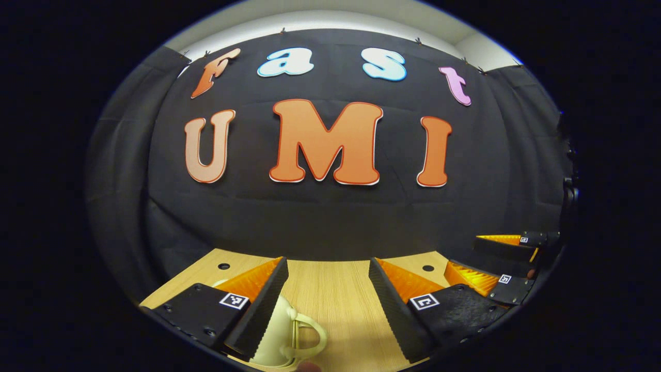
Along the camera's viewing axis, the spot at pixel (267, 226) is 22 in out.
The camera depth at the spot at pixel (240, 188) is 21 in.
From the look of it, the spot at pixel (234, 82) is 17 in from the camera.
Between the spot at pixel (267, 226) and the spot at pixel (234, 82), the distance is 26 in.
The spot at pixel (343, 210) is at a depth of 22 in.
The z-distance from the camera to the spot at pixel (422, 82) is 18 in.
The distance from the spot at pixel (422, 82) to the spot at pixel (343, 210) is 26 in.
